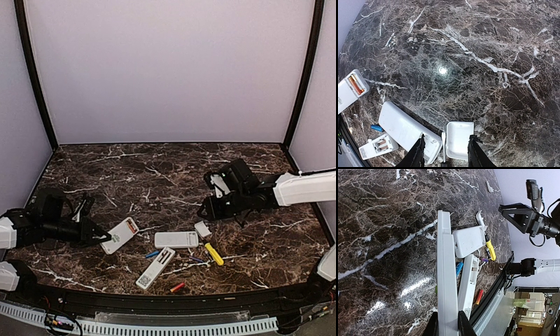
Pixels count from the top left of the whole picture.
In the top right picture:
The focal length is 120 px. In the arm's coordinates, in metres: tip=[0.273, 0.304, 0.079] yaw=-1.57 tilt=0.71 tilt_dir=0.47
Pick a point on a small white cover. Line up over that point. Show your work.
Small white cover: pixel (459, 139)
Going straight down, the gripper lands at: (463, 129)
Offset right in the picture ≈ -0.006 m
Offset up in the picture ≈ -0.015 m
Picture right, in the arm's axes = (cos(yaw), sin(yaw)) = (cos(-1.57), sin(-1.57)) = (0.001, -1.000)
Picture up, in the arm's axes = (-sin(yaw), cos(yaw)) = (1.000, 0.001)
Move = offset right · picture right + offset up · picture up = -0.006 · (0.001, -1.000) + (-0.015) · (1.000, 0.001) = (-0.015, 0.006) m
Goal = tip + move = (0.273, 0.304) + (-0.015, 0.006) = (0.258, 0.310) m
Length of the move = √((-0.015)² + 0.006²) = 0.016 m
Lined up already (within 0.02 m)? 0.016 < 0.02, so yes
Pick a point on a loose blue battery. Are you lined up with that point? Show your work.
Loose blue battery: pixel (376, 128)
Going straight down, the gripper lands at: (463, 129)
Offset right in the picture ≈ -0.184 m
Offset up in the picture ≈ -0.020 m
Picture right, in the arm's axes = (cos(yaw), sin(yaw)) = (cos(-1.57), sin(-1.57)) = (0.001, -1.000)
Picture up, in the arm's axes = (-sin(yaw), cos(yaw)) = (1.000, 0.001)
Move = offset right · picture right + offset up · picture up = -0.184 · (0.001, -1.000) + (-0.020) · (1.000, 0.001) = (-0.020, 0.184) m
Goal = tip + move = (0.273, 0.304) + (-0.020, 0.184) = (0.253, 0.488) m
Length of the move = √((-0.020)² + 0.184²) = 0.185 m
Lined up (within 0.02 m)? 0.185 ≥ 0.02, so no
